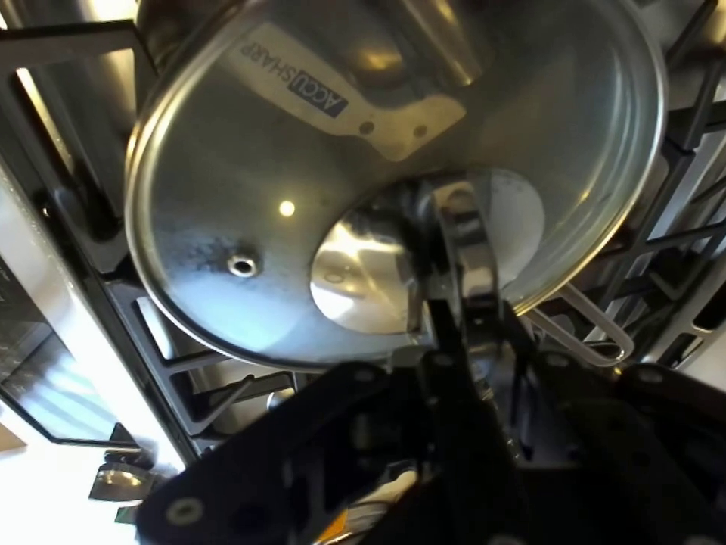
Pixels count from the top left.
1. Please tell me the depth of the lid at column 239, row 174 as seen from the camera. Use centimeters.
16.6 centimeters
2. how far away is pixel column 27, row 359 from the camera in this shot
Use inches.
16.2 inches
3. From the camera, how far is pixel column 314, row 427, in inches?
4.0 inches
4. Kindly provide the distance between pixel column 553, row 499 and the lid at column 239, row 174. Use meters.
0.122 meters
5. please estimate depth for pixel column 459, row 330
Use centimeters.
14.8 centimeters
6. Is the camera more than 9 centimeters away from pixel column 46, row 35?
yes
